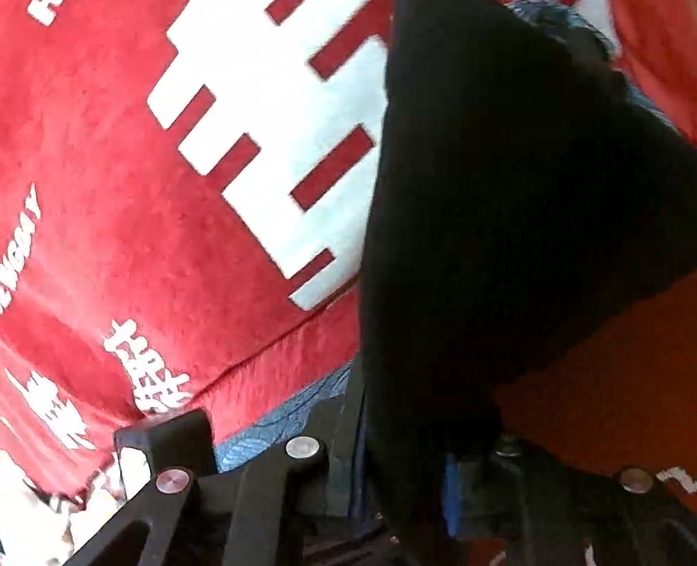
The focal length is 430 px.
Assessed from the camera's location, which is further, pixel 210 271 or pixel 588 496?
pixel 210 271

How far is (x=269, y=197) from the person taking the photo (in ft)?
1.027

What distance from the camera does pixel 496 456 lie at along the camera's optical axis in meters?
0.078

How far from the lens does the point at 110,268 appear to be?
0.398 metres

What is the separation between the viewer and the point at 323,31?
0.246 metres

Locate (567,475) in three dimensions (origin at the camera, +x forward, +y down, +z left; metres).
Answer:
(0.067, 0.037, -0.040)

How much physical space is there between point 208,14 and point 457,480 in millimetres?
316

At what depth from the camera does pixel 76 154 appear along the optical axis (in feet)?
1.121

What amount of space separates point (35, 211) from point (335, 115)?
1.273 ft

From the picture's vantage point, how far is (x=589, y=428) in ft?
0.558

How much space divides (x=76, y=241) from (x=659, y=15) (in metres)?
0.537

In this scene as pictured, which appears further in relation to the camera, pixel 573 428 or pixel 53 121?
pixel 53 121

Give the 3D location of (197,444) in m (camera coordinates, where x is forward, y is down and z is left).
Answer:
(0.151, 0.063, 0.060)

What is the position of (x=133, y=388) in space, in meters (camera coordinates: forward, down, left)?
(0.545, 0.152, 0.309)

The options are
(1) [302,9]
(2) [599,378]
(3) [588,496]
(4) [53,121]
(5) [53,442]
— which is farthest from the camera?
(5) [53,442]

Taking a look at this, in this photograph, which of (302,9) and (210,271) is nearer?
(302,9)

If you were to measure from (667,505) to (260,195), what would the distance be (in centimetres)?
30.7

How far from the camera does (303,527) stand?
6.9 centimetres

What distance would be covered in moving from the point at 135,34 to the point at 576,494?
378 millimetres

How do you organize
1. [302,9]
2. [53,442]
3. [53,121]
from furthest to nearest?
[53,442] → [53,121] → [302,9]

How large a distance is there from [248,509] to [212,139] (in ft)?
0.955

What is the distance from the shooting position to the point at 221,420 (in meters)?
0.471

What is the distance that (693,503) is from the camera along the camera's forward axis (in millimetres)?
117
